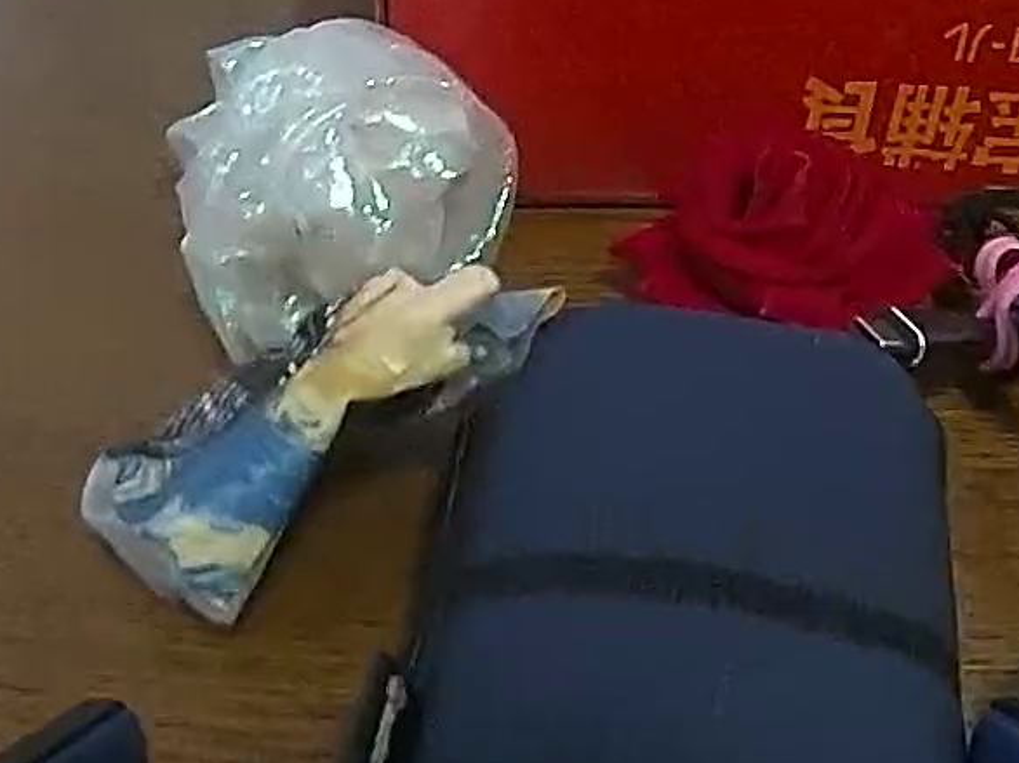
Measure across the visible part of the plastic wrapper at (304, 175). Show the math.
Actual span ≈ 5.6 cm
Opposite edges: (183, 230), (475, 98)
Span in pixels = sqrt((475 - 183)^2 + (230 - 98)^2) = 320 px
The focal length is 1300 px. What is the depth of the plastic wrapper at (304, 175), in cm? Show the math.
Depth = focal length * actual span / span in pixels = 1300 * 5.6 / 320 = 22.7 cm
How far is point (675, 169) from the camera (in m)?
0.279
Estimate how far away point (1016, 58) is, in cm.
26.3
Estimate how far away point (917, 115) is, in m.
0.272
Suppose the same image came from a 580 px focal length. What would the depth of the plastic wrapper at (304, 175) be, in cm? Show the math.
Depth = focal length * actual span / span in pixels = 580 * 5.6 / 320 = 10.2 cm
